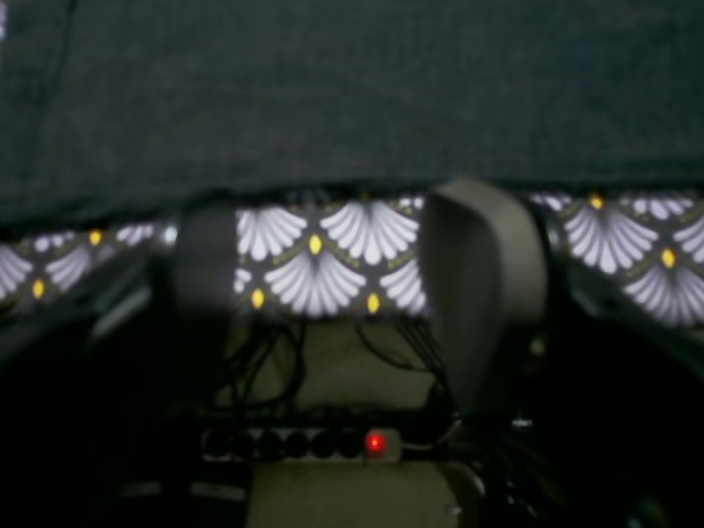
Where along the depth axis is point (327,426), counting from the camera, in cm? 78 cm
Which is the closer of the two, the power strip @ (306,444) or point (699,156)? Point (699,156)
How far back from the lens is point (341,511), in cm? 84 cm
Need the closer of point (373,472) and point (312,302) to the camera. Point (312,302)
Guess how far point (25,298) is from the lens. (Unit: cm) 18 cm
